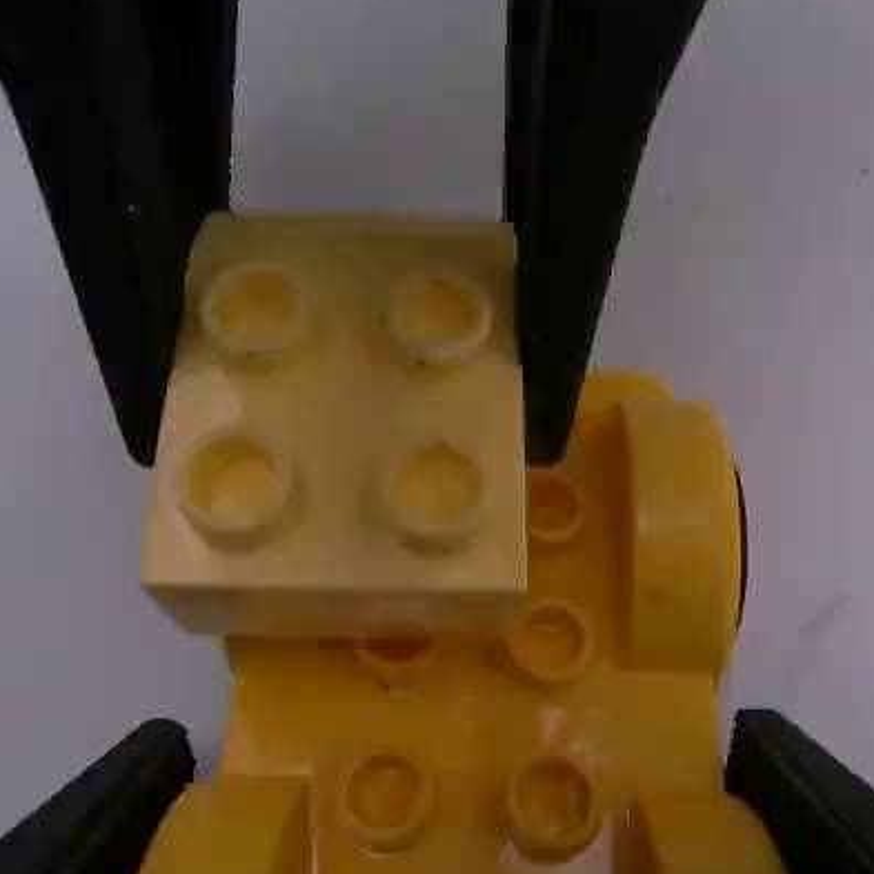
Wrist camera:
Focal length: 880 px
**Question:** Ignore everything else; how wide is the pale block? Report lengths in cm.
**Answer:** I'd say 3.1 cm.

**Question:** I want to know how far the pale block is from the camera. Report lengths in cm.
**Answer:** Close to 7.7 cm.

